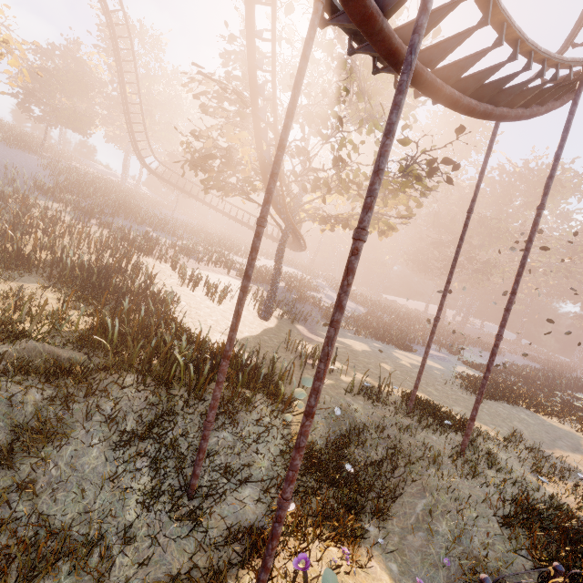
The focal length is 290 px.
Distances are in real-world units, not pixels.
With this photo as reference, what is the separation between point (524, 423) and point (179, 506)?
16422mm

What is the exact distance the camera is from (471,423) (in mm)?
8898

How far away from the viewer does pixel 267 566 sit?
4.28 meters

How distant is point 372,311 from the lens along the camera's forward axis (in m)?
37.8

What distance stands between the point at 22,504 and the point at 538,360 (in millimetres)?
62852

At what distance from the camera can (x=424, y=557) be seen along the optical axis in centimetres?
605

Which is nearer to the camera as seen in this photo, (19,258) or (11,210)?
(19,258)

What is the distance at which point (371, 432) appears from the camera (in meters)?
9.40

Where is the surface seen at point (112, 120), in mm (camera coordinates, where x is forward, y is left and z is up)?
(54000, 33159, 31641)

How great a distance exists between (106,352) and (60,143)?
202ft

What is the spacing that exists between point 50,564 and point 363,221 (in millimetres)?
6654

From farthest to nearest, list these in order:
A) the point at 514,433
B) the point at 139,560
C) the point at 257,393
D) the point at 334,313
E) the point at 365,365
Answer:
the point at 365,365, the point at 514,433, the point at 257,393, the point at 139,560, the point at 334,313

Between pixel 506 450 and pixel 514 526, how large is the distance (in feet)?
18.5

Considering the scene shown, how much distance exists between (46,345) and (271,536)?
759 centimetres

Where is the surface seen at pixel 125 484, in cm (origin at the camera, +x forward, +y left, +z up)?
(551, 314, -364)

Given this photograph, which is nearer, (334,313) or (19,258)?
(334,313)

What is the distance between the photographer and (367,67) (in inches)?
590

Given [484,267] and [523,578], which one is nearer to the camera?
[523,578]

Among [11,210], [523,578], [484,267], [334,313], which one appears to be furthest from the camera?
[484,267]

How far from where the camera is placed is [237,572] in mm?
4707

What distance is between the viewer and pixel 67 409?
6.03 m

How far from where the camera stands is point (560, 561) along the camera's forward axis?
595cm

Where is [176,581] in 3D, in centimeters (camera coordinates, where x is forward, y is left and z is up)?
(456, 180, -454)
